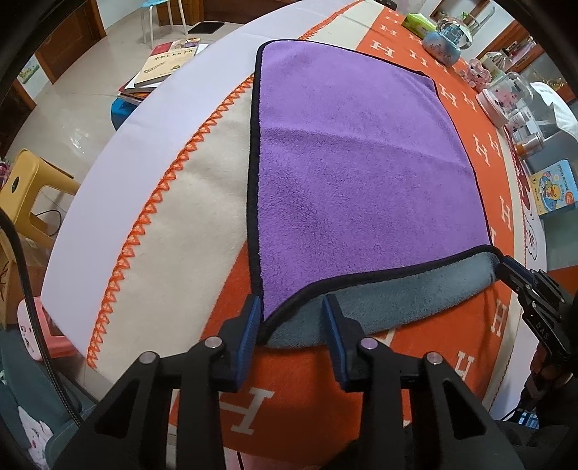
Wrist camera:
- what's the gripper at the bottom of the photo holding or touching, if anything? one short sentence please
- It looks to be touching the folded-over edge of the cloth on the table.
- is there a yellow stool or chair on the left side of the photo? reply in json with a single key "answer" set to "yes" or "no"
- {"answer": "yes"}
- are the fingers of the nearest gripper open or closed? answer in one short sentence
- The nearest gripper's fingers are open, with a gap between them.
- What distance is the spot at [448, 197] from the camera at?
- 0.191 m
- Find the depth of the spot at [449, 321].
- 0.170 m
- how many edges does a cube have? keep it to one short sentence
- A cube has 12 edges.
